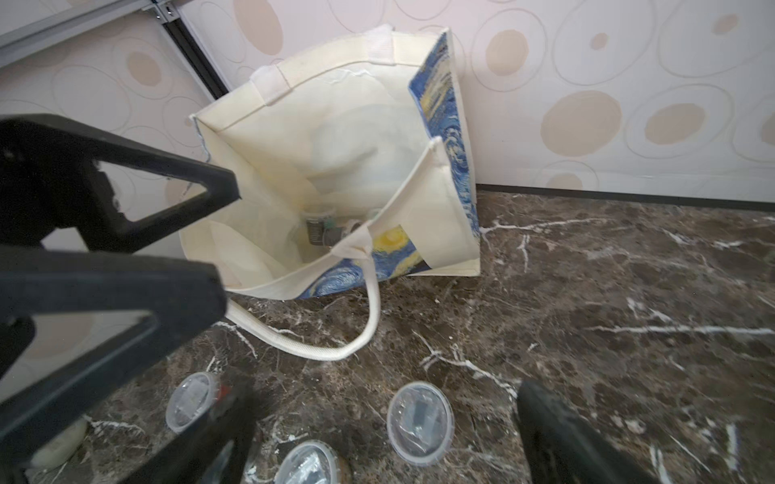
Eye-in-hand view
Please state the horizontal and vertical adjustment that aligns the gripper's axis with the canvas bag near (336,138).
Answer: left by 3.2 inches, then up by 1.2 inches
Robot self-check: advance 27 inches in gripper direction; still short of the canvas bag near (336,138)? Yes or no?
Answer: no
